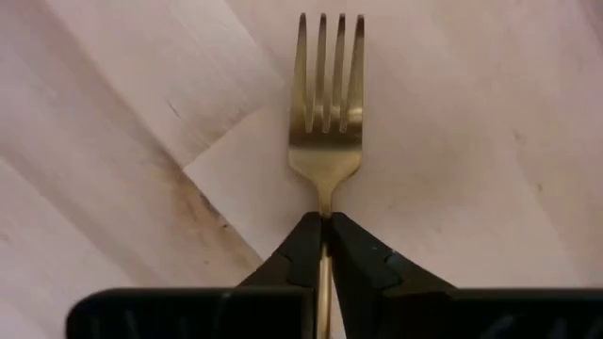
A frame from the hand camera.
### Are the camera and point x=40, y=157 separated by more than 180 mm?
nope

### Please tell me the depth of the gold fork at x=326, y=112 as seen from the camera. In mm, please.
91

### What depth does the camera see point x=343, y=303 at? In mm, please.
85

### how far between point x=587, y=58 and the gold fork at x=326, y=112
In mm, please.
76

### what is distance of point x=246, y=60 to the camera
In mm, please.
89

